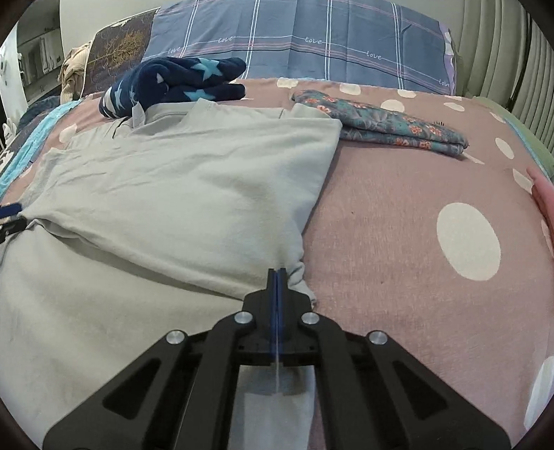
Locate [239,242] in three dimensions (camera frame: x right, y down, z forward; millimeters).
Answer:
(-20, 10, 117)

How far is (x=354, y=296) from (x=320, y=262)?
27 millimetres

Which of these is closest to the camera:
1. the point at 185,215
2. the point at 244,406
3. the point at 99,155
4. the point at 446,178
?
the point at 244,406

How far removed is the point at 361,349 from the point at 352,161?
15.1 cm

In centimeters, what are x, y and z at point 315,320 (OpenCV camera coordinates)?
(1.5, 3.7, 7.7)

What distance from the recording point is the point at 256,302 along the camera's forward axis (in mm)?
90

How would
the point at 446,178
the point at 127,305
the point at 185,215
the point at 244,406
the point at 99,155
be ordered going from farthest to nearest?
the point at 99,155, the point at 446,178, the point at 185,215, the point at 127,305, the point at 244,406

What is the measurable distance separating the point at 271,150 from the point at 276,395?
6.49 inches

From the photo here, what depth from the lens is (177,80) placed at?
9.37 inches

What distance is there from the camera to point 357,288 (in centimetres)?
10.7

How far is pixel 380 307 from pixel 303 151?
0.122m

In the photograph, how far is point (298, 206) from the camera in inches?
5.11

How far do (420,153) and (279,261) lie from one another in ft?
0.612

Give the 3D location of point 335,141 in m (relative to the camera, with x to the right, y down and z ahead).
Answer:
(0.050, -0.070, 0.169)

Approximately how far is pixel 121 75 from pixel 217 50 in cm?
53.6

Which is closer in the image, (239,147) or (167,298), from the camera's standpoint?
(167,298)

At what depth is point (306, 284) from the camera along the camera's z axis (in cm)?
10.8

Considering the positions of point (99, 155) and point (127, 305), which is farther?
point (99, 155)

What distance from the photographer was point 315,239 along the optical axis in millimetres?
126

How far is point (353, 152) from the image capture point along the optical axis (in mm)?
183

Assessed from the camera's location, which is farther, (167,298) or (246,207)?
(246,207)

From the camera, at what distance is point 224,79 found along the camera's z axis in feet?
0.981

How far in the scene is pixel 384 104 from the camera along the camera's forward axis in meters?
0.461
